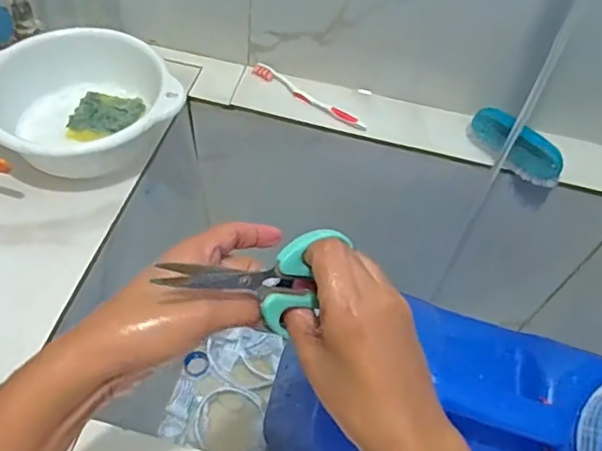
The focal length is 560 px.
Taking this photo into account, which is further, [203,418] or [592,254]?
[203,418]

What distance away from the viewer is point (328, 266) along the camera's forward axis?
0.302 metres

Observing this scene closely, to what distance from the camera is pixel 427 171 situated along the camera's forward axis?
760 millimetres

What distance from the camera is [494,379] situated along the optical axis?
50.2 centimetres

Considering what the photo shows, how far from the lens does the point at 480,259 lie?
0.810m

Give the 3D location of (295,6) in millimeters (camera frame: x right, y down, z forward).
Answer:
(-7, -275, 690)

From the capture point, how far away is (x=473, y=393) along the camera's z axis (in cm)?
49.9

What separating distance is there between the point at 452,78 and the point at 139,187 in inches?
16.04

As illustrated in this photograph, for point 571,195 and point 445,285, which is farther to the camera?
point 445,285

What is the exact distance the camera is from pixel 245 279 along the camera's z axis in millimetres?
308

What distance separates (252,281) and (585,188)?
0.550m

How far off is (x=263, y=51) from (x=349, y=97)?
0.134 metres

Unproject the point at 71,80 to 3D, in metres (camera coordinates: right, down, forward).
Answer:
(-0.280, -0.177, 0.671)

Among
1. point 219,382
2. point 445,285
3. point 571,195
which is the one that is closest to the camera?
point 571,195

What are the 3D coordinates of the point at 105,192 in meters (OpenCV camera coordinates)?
(-0.220, -0.037, 0.629)

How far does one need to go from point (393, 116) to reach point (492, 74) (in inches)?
5.15

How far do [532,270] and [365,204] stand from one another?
0.262 m

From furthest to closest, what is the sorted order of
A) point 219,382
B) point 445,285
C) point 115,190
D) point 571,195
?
point 219,382
point 445,285
point 571,195
point 115,190

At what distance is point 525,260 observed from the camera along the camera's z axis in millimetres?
813

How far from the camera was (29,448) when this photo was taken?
28.4 cm

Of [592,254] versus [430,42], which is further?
[592,254]

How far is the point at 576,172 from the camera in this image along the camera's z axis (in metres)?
0.710

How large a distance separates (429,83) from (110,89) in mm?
405
